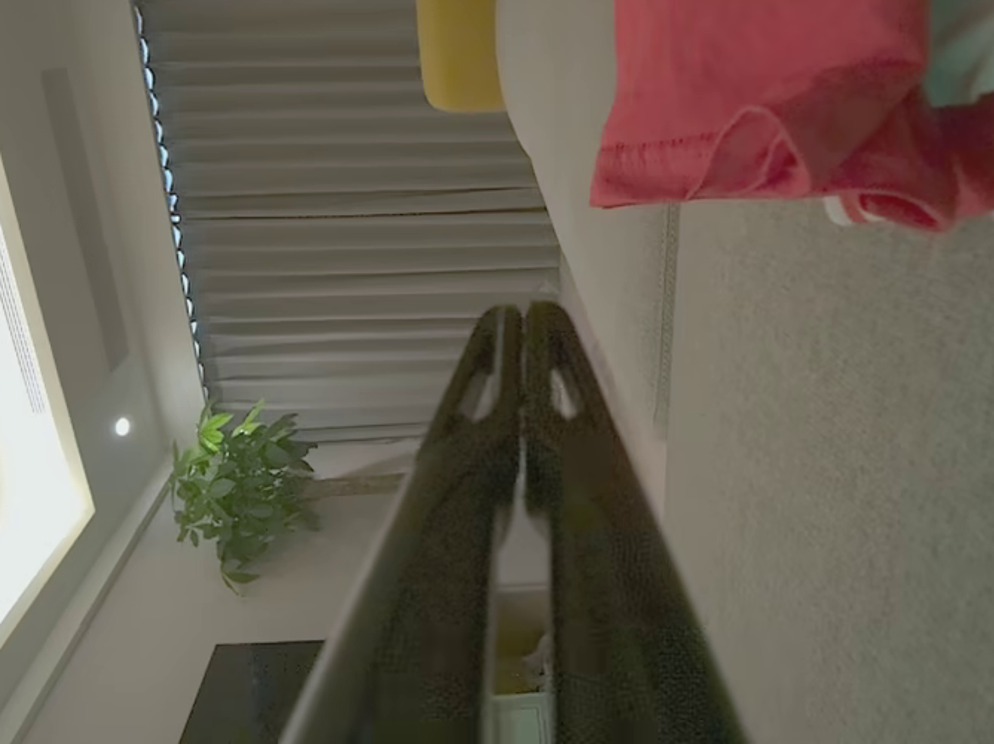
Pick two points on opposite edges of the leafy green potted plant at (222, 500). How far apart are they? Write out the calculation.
Physical size ≈ 74.1 cm
Endpoints: (179, 538), (296, 438)
Size in the image = √((296 − 179)² + (538 − 438)²) = 154 px
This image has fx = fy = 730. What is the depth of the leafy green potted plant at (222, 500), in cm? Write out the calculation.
Depth = focal length × physical size ÷ size in the image = 730 × 74.1 ÷ 154 = 351.3 cm
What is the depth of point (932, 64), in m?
0.132
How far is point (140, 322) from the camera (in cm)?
398.8
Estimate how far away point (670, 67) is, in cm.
17.3
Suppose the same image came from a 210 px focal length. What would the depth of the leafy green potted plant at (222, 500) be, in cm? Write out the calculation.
Depth = focal length × physical size ÷ size in the image = 210 × 74.1 ÷ 154 = 101.0 cm
